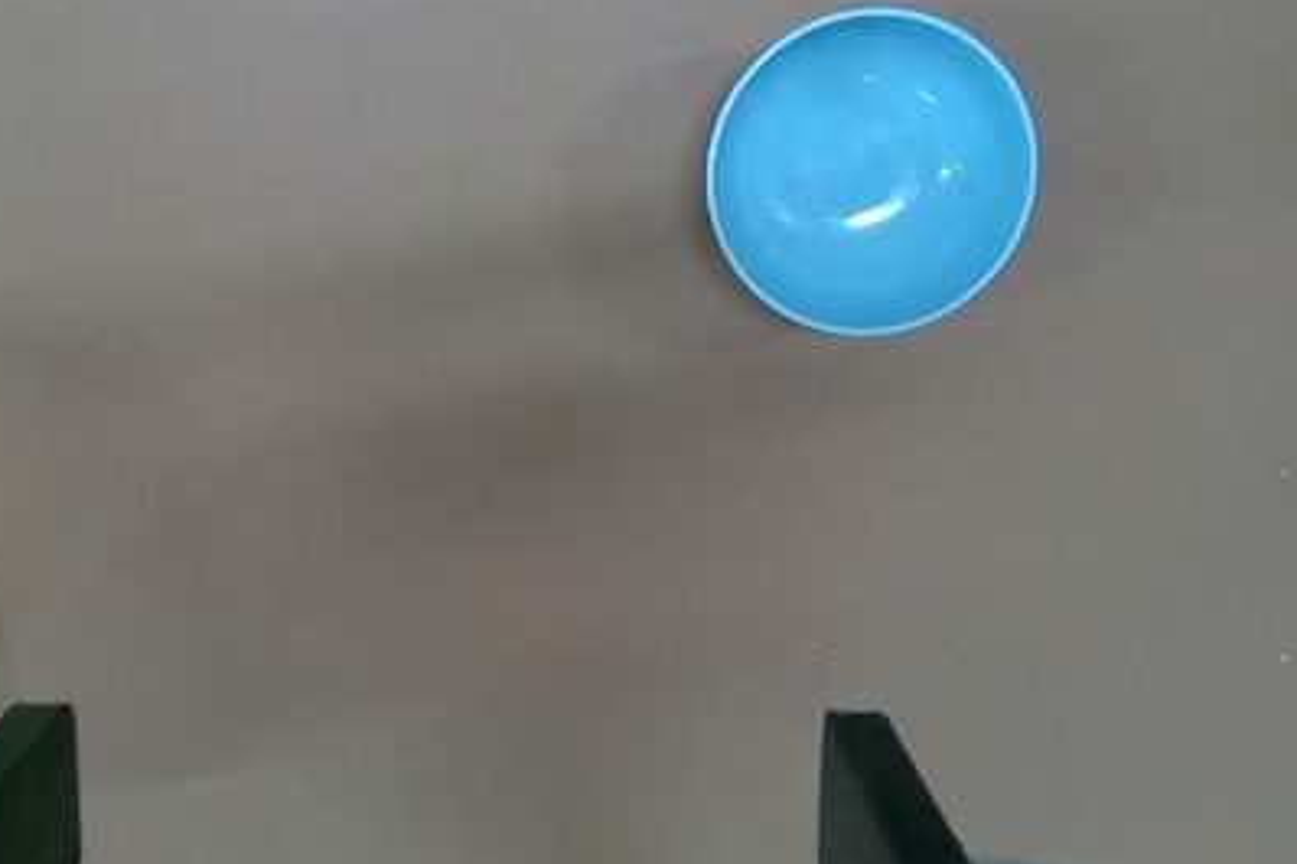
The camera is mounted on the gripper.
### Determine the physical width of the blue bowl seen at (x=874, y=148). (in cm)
13 cm

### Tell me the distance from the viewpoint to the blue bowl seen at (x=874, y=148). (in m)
0.55 m

